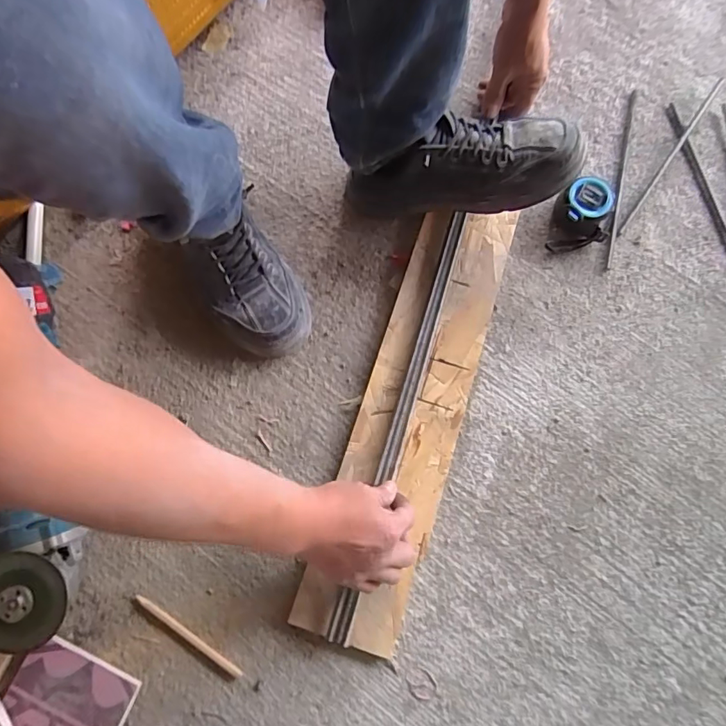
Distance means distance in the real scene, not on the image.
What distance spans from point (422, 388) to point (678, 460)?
11.62 inches

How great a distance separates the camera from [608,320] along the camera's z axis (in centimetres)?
57.1

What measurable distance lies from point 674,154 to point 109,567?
32.68 inches

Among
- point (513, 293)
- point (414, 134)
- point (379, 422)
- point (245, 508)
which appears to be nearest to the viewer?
point (245, 508)

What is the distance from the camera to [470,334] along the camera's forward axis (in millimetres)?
548

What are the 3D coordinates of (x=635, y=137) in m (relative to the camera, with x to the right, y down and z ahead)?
(0.356, -0.295, 0.629)

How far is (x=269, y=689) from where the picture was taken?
1.565ft

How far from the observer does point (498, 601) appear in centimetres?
49.6

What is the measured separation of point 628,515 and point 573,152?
383 mm

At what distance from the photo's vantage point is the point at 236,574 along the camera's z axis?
502 mm

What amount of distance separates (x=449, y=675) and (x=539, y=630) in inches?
4.00

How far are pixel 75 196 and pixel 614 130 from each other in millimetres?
649

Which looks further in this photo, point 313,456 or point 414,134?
point 313,456

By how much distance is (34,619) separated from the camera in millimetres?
416

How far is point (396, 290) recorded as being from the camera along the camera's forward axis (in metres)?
0.572

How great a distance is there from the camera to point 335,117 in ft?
1.599

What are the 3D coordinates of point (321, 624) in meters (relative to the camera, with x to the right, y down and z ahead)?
(-0.041, 0.260, 0.478)

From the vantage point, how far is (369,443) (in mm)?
518

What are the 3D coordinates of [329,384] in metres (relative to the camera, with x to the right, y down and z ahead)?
(-0.039, 0.025, 0.550)

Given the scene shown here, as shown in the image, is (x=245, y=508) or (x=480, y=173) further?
(x=480, y=173)

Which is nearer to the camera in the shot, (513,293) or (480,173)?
(480,173)

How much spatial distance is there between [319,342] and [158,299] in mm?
197

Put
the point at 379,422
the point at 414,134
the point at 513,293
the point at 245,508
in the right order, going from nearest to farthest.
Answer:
1. the point at 245,508
2. the point at 414,134
3. the point at 379,422
4. the point at 513,293
